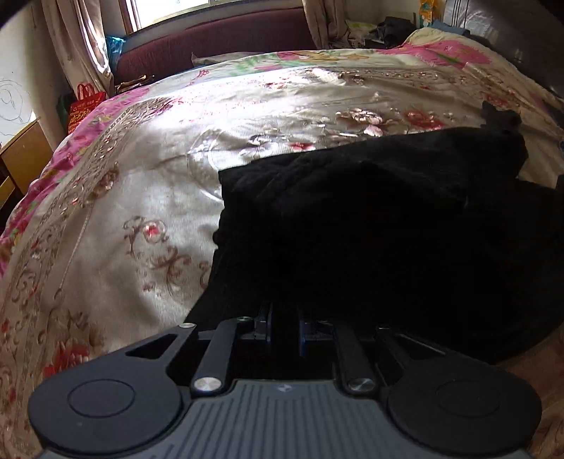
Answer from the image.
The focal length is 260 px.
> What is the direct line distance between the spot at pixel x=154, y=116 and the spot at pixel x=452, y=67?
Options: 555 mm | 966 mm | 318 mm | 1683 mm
966 mm
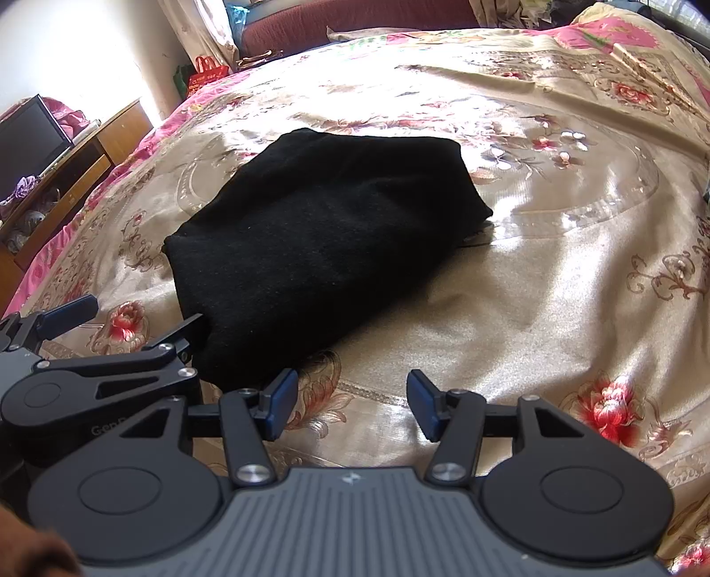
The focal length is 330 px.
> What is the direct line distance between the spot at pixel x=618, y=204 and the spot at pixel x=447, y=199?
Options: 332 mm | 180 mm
180 mm
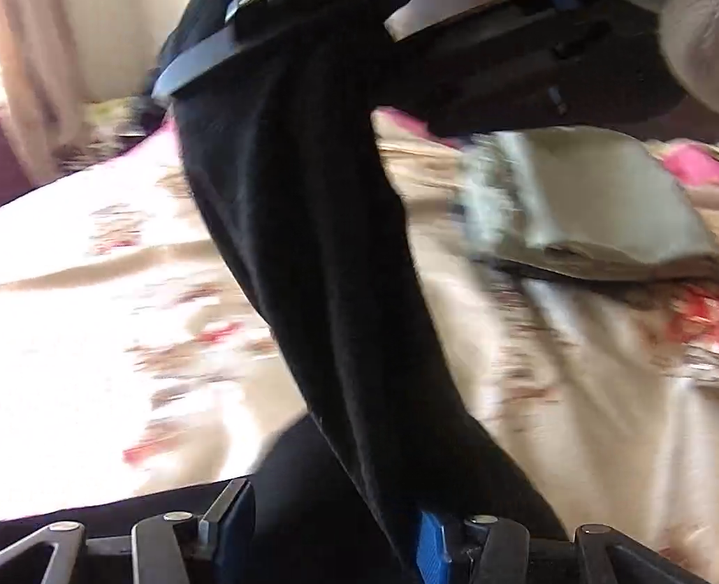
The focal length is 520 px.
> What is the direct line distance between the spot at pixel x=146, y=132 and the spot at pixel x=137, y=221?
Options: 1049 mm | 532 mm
1049 mm
